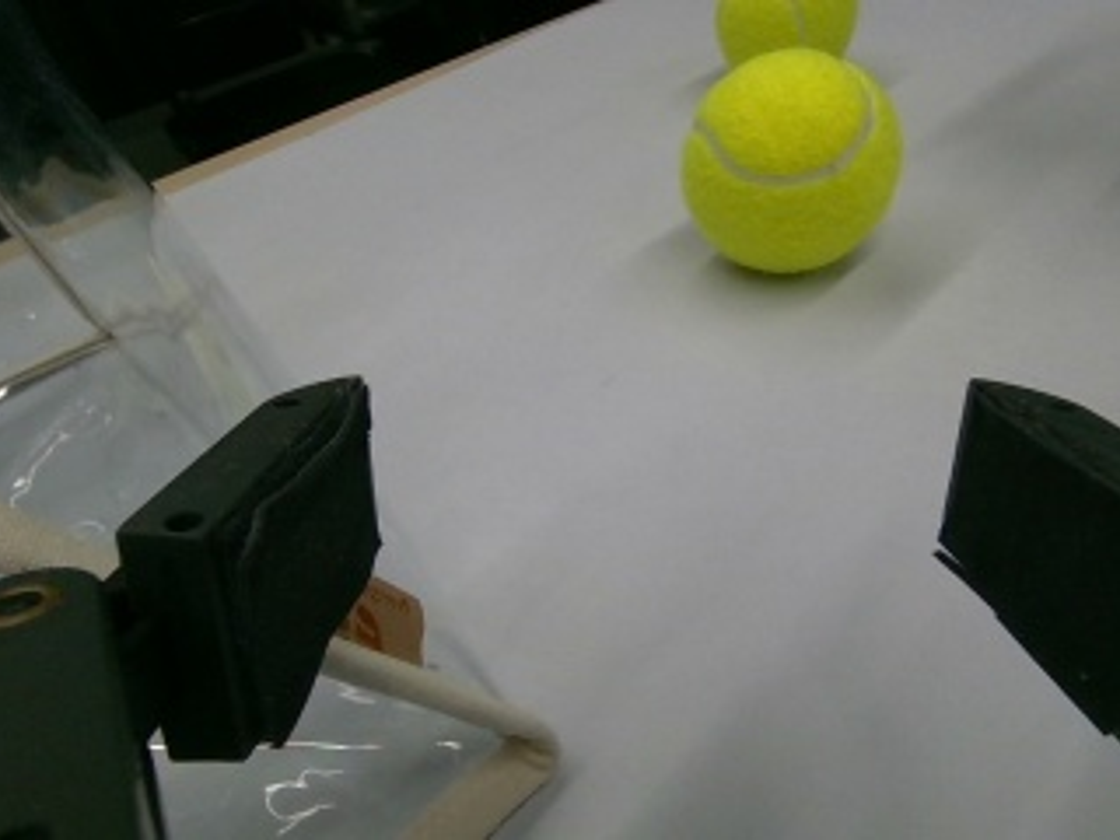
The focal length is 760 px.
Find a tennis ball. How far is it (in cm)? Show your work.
Position in the image: (792, 152)
Edges: (792, 50), (792, 271)
Apparent span = 271 - 50 = 221 px
Physical span: about 6.3 cm
Distance from the camera = focal length * physical span / apparent span = 760 * 6.3 / 221 = 21.7 cm
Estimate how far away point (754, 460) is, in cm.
19.2
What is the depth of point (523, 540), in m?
0.181
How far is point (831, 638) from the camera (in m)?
0.152
